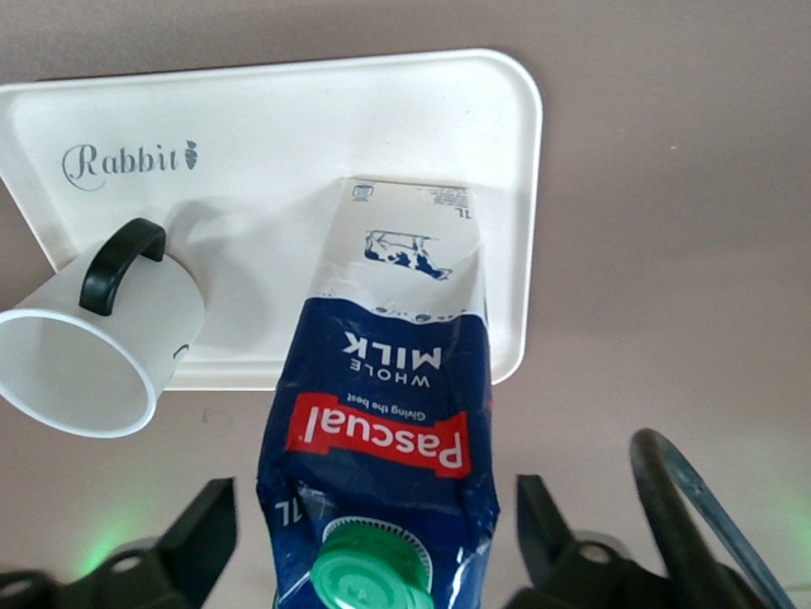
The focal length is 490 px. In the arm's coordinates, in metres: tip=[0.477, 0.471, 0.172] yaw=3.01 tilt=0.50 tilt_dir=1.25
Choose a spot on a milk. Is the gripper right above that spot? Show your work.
Milk: at (392, 379)
Spot straight below the gripper: (415, 248)
Gap right in the image ≈ 0.004 m
Gap up in the image ≈ 0.029 m (measured parallel to the ground, though from here the point appears below the landing spot)
Image right, in the arm's axes = (cos(yaw), sin(yaw)) = (cos(3.01), sin(3.01)) = (-0.991, 0.131)
Image up, in the arm's axes = (-sin(yaw), cos(yaw)) = (-0.131, -0.991)
Move = gap right * image right + gap up * image up = 0.004 * (-0.991, 0.131) + 0.029 * (-0.131, -0.991) = (-0.008, -0.028) m
New position = tip + move = (0.477, 0.471) + (-0.008, -0.028) = (0.469, 0.443) m
Distance to move = sqrt((-0.008)^2 + (-0.028)^2) = 0.029 m
Lined up (within 0.02 m)? 0.029 >= 0.02, so no
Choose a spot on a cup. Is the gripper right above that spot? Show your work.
Cup: at (103, 357)
Spot straight below the gripper: (415, 248)
Gap right in the image ≈ -0.177 m
Gap up in the image ≈ -0.044 m
Image right, in the arm's axes = (cos(yaw), sin(yaw)) = (cos(3.01), sin(3.01)) = (-0.991, 0.131)
Image up, in the arm's axes = (-sin(yaw), cos(yaw)) = (-0.131, -0.991)
Move = gap right * image right + gap up * image up = -0.177 * (-0.991, 0.131) + (-0.044) * (-0.131, -0.991) = (0.181, 0.020) m
New position = tip + move = (0.477, 0.471) + (0.181, 0.020) = (0.658, 0.491) m
Distance to move = sqrt(0.181^2 + 0.020^2) = 0.182 m
Lined up (within 0.02 m)? 0.182 >= 0.02, so no
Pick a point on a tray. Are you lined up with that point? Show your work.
Tray: at (254, 140)
Spot straight below the gripper: (415, 248)
Gap right in the image ≈ -0.087 m
Gap up in the image ≈ 0.065 m
Image right, in the arm's axes = (cos(yaw), sin(yaw)) = (cos(3.01), sin(3.01)) = (-0.991, 0.131)
Image up, in the arm's axes = (-sin(yaw), cos(yaw)) = (-0.131, -0.991)
Move = gap right * image right + gap up * image up = -0.087 * (-0.991, 0.131) + 0.065 * (-0.131, -0.991) = (0.078, -0.076) m
New position = tip + move = (0.477, 0.471) + (0.078, -0.076) = (0.555, 0.395) m
Distance to move = sqrt(0.078^2 + (-0.076)^2) = 0.109 m
Lined up (within 0.02 m)? 0.109 >= 0.02, so no
